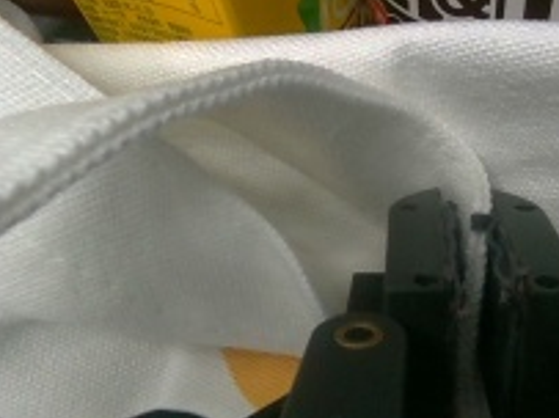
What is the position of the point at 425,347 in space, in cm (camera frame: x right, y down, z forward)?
(1.8, 1.7, 7.2)

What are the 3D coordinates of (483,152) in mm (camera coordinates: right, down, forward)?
(30, -8, 86)

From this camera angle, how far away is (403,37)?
79 mm

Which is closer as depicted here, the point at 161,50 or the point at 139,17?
the point at 161,50

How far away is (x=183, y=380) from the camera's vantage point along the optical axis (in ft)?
0.35

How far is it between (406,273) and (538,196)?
0.098 feet

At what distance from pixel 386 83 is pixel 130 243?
47mm

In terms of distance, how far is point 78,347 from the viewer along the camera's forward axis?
123 mm

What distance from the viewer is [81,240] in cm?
8.9

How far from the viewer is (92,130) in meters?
0.06

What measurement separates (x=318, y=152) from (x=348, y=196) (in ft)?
0.04

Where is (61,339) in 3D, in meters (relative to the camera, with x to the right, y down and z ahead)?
(-0.040, 0.025, 0.123)

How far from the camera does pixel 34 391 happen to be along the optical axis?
0.12 meters

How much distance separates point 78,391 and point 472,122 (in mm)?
89

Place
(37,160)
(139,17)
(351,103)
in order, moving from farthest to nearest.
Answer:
(139,17) → (351,103) → (37,160)

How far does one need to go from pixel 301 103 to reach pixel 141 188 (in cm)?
2.6

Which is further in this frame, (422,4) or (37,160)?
(422,4)

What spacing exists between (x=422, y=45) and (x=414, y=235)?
0.03 m

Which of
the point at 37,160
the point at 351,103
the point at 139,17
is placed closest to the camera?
the point at 37,160

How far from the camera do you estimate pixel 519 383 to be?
69mm

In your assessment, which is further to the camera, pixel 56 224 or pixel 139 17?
pixel 139 17

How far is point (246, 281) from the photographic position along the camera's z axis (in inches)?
3.81

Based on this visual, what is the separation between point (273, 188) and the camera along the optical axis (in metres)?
0.10
